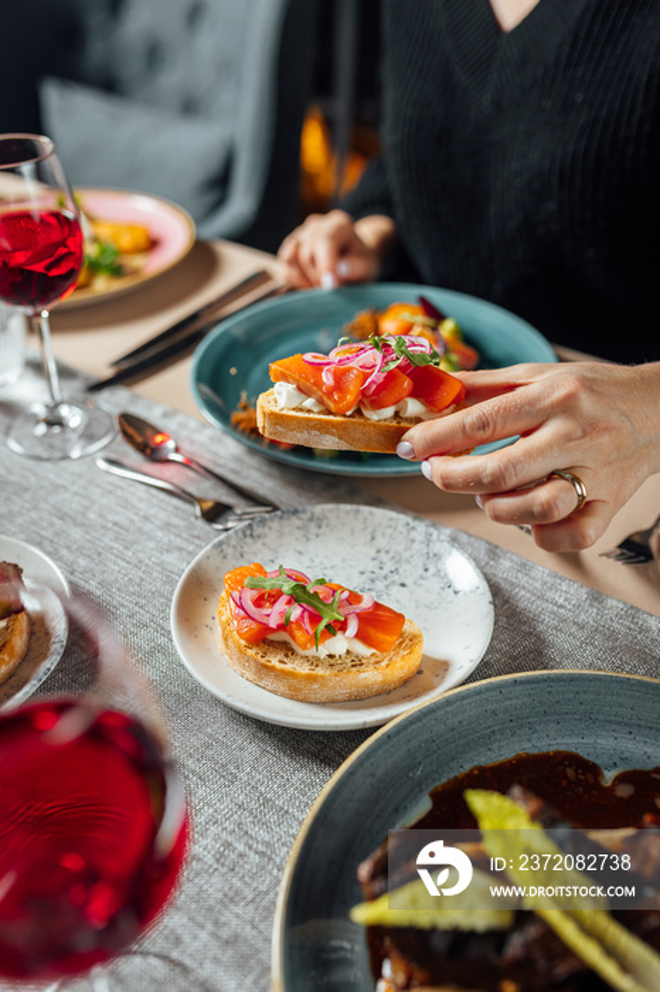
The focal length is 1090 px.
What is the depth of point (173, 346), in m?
0.75
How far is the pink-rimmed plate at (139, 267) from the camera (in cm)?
94.2
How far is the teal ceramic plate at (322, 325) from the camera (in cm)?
75.3
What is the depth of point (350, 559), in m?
0.54
